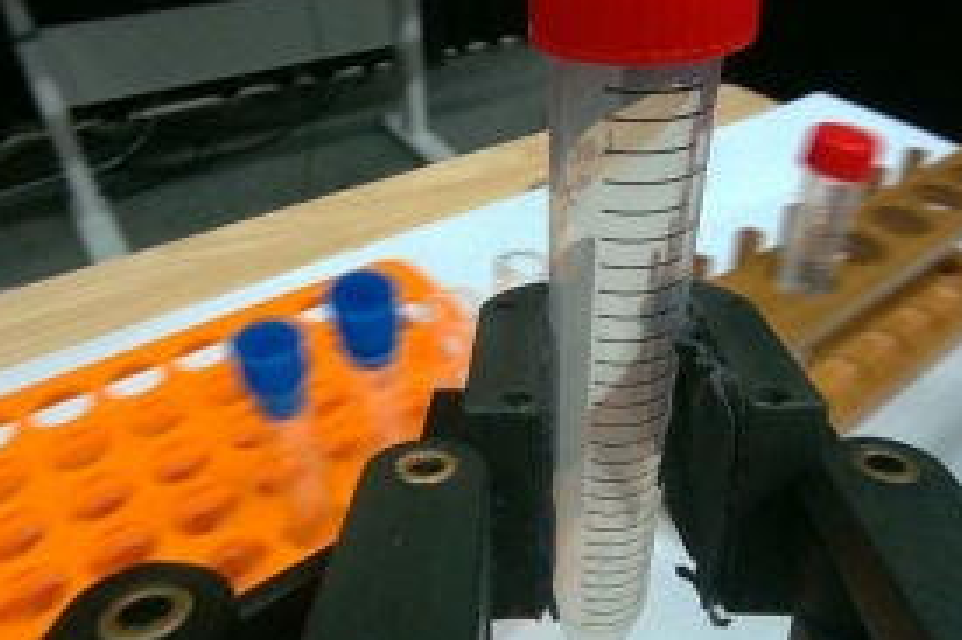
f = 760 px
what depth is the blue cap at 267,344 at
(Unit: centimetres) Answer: The camera is 16.8 centimetres from the blue cap at 267,344.
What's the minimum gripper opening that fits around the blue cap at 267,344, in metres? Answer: That'd be about 0.013 metres.
